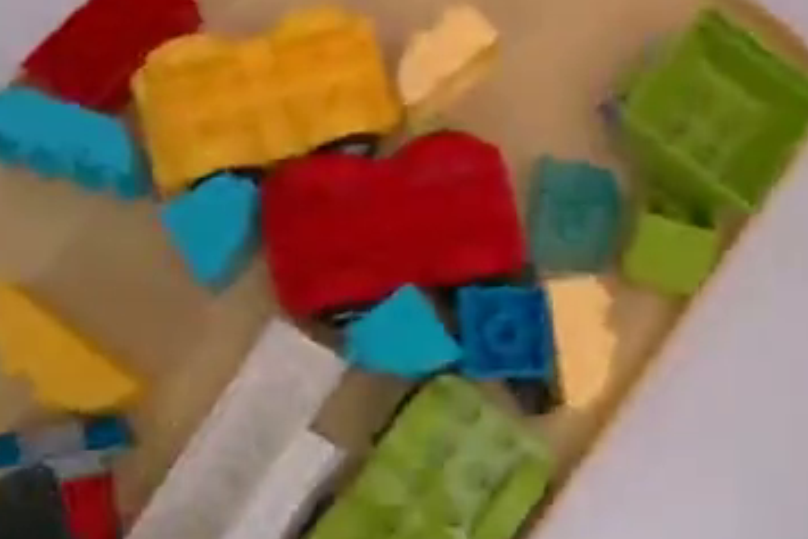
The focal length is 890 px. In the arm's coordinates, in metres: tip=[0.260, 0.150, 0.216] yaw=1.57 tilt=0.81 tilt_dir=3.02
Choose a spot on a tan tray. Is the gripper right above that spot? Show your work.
Tan tray: at (570, 7)
Spot straight below the gripper: (387, 506)
Offset right in the image ≈ 0.077 m
Offset up in the image ≈ 0.210 m
Image right, in the arm's axes = (cos(yaw), sin(yaw)) = (cos(1.57), sin(1.57)) = (0.001, 1.000)
Image up, in the arm's axes = (-sin(yaw), cos(yaw)) = (-1.000, 0.001)
Move = offset right × image right + offset up × image up = 0.077 × (0.001, 1.000) + 0.210 × (-1.000, 0.001) = (-0.210, 0.077) m
Goal = tip + move = (0.260, 0.150) + (-0.210, 0.077) = (0.050, 0.227) m
Length of the move = √((-0.210)² + 0.077²) = 0.224 m
Lined up (within 0.02 m)? 0.224 ≥ 0.02, so no
